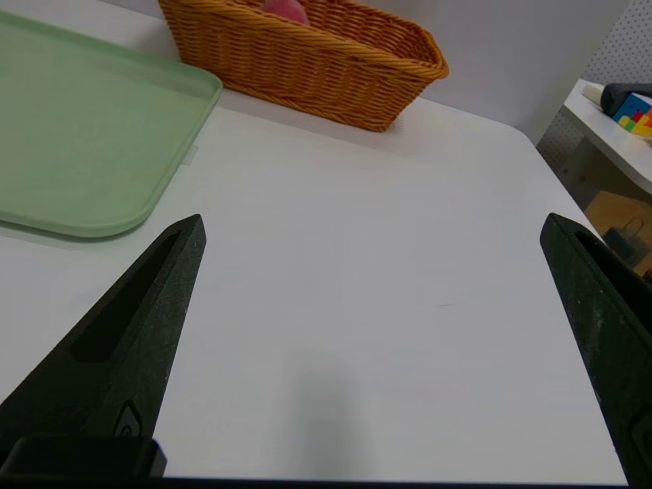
Camera distance of point (623, 441), in millimetres? Answer in JSON. -> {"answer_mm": 81}
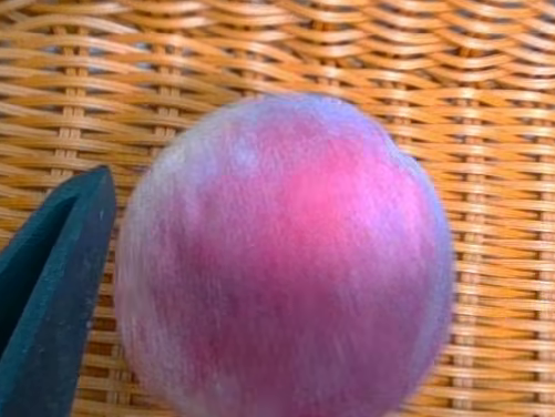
Camera distance of point (213, 75), in millimetres? Answer in JSON. -> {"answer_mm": 204}
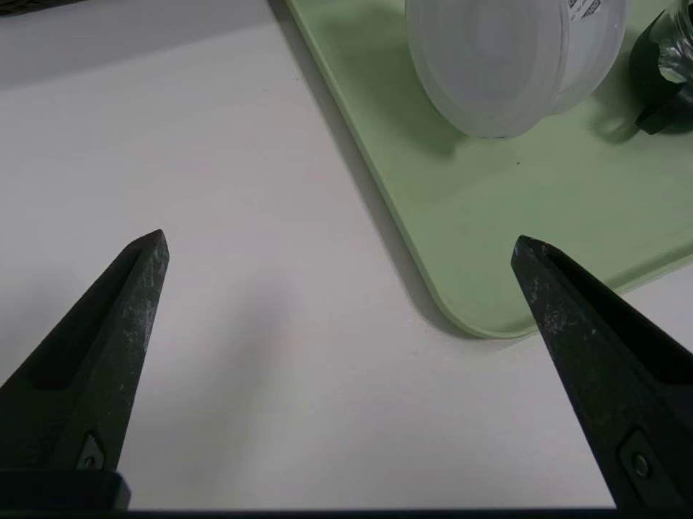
Camera distance of point (473, 320), in millimetres? Answer in JSON. -> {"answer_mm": 239}
